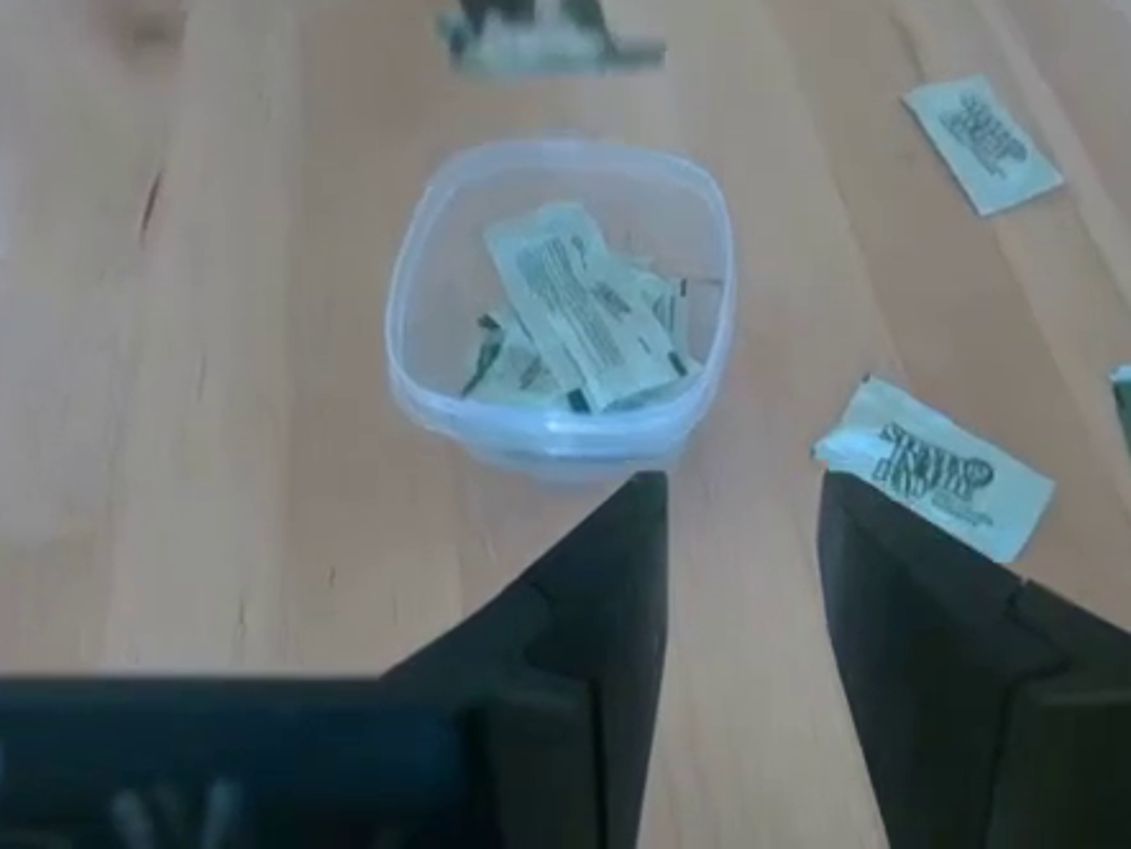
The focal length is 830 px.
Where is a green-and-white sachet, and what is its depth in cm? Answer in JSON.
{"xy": [896, 443], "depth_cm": 24.2}
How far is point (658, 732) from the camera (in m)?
0.207
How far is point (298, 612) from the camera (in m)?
0.221
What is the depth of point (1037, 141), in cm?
30.0
